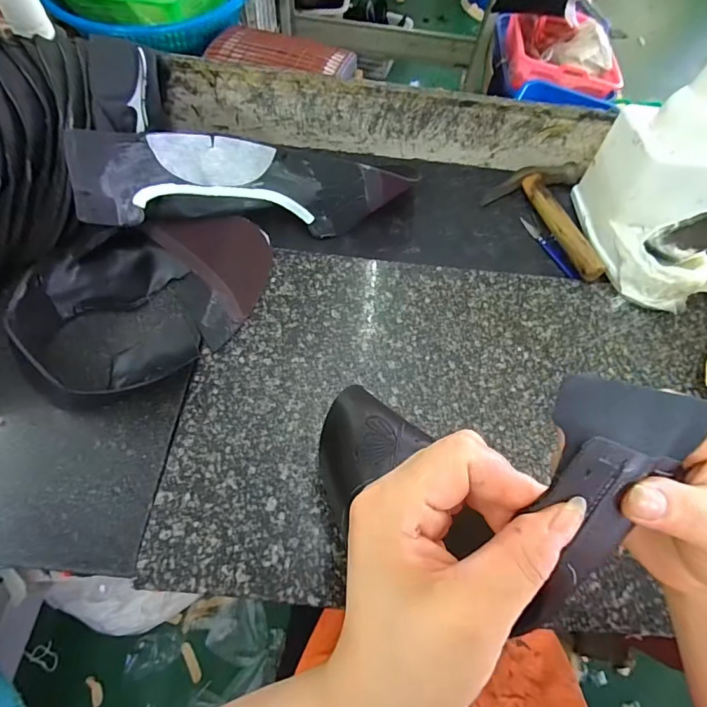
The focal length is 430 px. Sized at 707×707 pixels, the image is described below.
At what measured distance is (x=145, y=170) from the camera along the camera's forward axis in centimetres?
44.5

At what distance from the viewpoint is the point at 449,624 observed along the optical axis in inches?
5.55

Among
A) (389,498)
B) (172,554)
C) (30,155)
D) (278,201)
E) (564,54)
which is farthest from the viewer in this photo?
(564,54)

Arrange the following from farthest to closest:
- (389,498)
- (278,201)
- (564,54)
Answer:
(564,54) > (278,201) > (389,498)

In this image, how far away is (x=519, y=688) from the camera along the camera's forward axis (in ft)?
1.301

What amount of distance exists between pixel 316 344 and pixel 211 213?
0.667 ft

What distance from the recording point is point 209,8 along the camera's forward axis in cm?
101.6

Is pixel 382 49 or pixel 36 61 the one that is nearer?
pixel 36 61

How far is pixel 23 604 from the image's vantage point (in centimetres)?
77.1

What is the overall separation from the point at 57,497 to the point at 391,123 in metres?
0.548

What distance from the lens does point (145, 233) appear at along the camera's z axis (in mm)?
464

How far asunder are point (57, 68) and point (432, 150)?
0.424 meters

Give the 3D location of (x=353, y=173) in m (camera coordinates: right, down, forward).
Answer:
(0.000, -0.196, 0.471)

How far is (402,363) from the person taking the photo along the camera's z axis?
435mm

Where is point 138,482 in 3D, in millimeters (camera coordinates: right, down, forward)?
(-184, 111, 368)

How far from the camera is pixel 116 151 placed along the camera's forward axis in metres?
0.418

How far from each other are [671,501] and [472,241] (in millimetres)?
419

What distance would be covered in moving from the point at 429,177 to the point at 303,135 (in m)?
0.179

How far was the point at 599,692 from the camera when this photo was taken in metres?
0.916

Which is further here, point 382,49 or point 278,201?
point 382,49

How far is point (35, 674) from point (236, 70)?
1179 millimetres

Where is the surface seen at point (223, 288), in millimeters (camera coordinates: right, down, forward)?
(-139, -70, 460)

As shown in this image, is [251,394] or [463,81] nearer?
[251,394]
